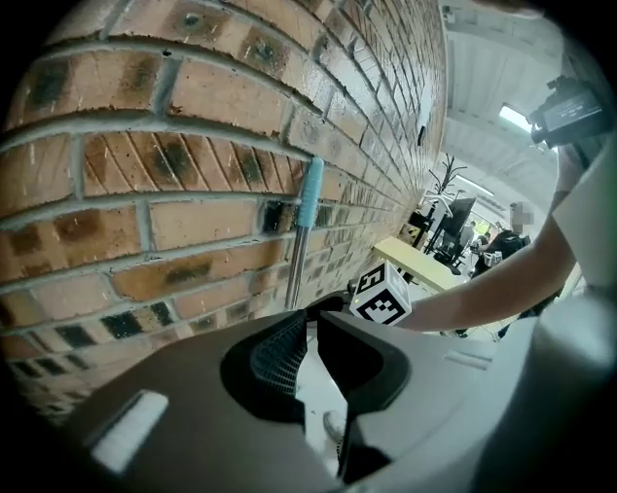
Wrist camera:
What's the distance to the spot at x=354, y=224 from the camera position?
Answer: About 44.3 cm.
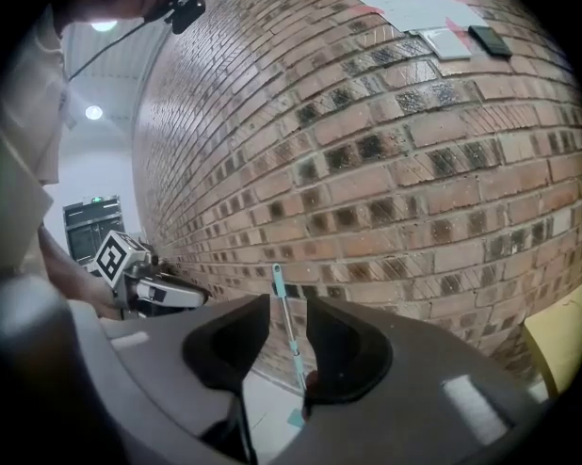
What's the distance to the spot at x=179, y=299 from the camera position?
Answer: About 17.0 cm.
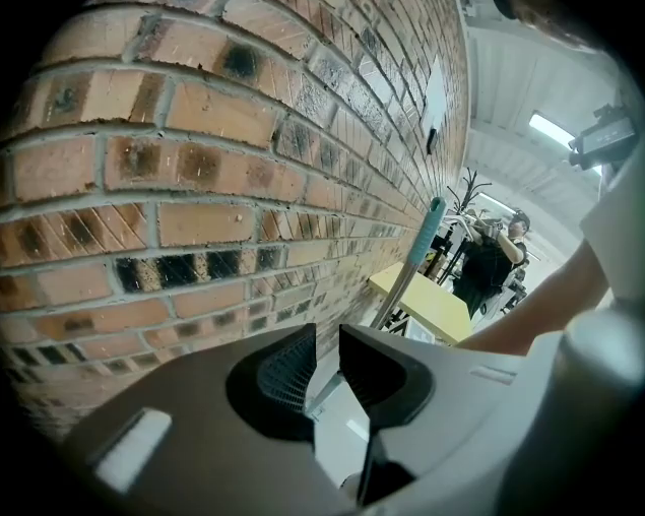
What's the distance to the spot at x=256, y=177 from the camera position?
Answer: About 16.5 cm.
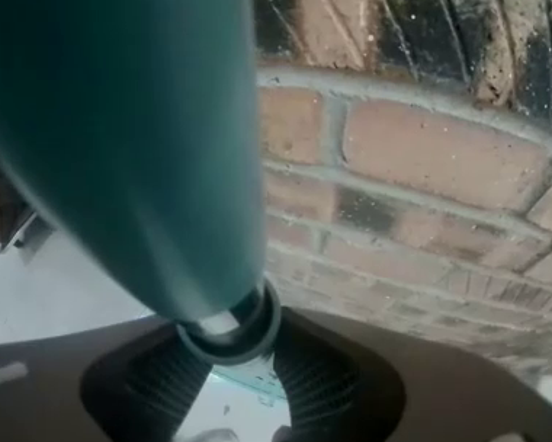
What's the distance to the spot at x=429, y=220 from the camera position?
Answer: About 13.8 cm.
